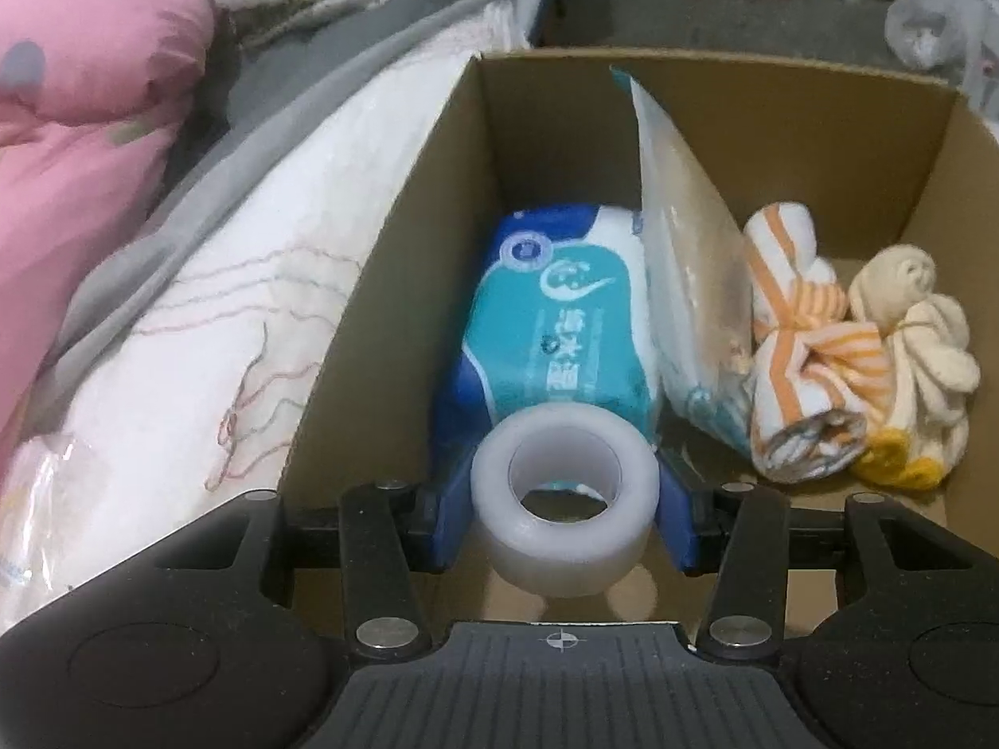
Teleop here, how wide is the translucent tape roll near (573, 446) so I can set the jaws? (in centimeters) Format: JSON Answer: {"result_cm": 3.9}
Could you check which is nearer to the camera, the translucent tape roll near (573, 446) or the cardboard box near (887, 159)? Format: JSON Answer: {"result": "translucent tape roll"}
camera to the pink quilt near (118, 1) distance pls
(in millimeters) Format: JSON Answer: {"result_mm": 289}
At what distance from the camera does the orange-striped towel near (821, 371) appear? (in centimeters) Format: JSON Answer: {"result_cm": 20.3}
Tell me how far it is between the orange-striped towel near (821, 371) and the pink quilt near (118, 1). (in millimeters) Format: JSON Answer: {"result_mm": 487}
